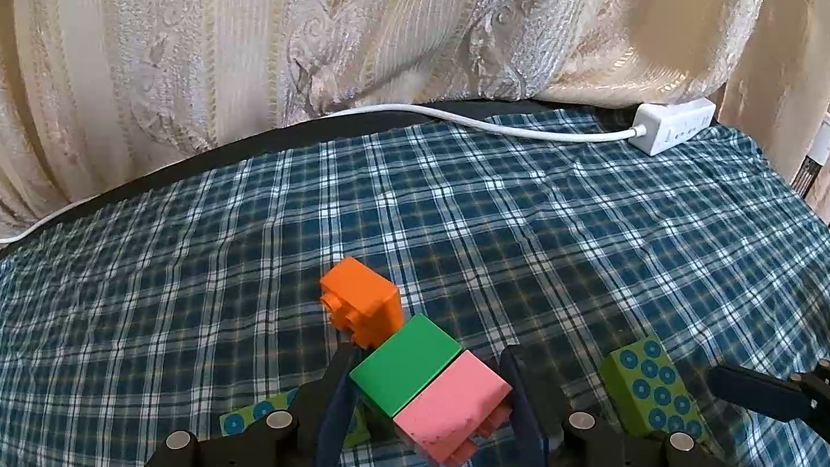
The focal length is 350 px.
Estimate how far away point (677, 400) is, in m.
0.12
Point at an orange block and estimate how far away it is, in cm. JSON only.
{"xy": [362, 301], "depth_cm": 14.2}
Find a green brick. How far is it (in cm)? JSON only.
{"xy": [419, 351], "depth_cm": 10.5}
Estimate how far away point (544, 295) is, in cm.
17.9
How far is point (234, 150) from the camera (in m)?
0.29
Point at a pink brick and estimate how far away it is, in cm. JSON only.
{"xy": [442, 418], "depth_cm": 9.1}
